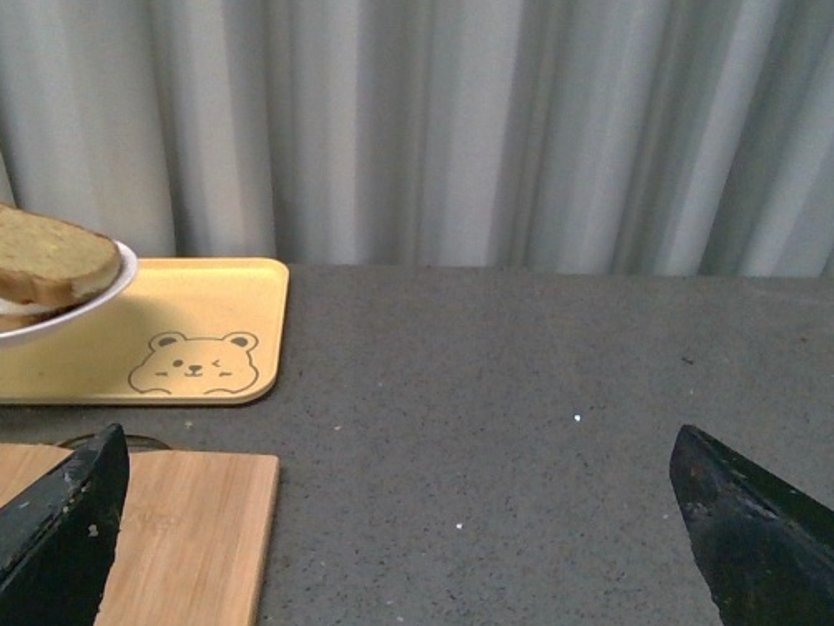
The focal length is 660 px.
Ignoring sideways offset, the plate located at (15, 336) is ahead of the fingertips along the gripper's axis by twenty-seven centimetres.
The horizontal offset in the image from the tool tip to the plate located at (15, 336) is twenty-one centimetres left.
